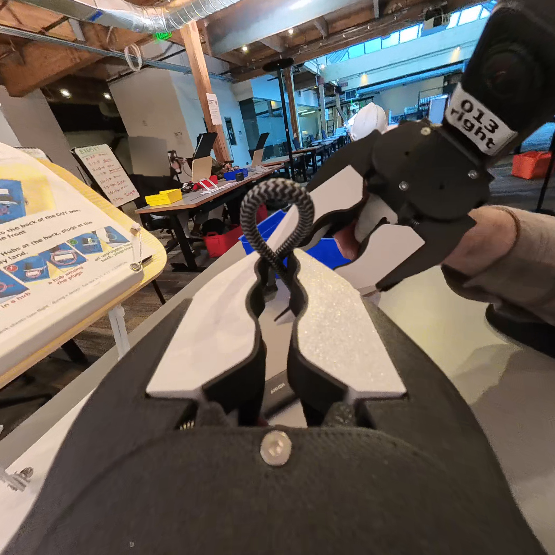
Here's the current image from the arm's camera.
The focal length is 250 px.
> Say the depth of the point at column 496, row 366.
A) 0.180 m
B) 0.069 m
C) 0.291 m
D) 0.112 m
C) 0.291 m
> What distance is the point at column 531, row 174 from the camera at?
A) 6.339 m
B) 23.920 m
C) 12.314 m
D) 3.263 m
D) 3.263 m
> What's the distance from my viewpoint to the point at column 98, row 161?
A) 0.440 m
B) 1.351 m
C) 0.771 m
B) 1.351 m
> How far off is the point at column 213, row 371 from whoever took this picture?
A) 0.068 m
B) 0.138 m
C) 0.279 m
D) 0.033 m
A) 0.068 m
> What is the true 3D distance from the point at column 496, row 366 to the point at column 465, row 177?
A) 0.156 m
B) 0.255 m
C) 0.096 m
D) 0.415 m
B) 0.255 m
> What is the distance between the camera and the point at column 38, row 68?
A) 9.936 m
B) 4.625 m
B) 4.625 m
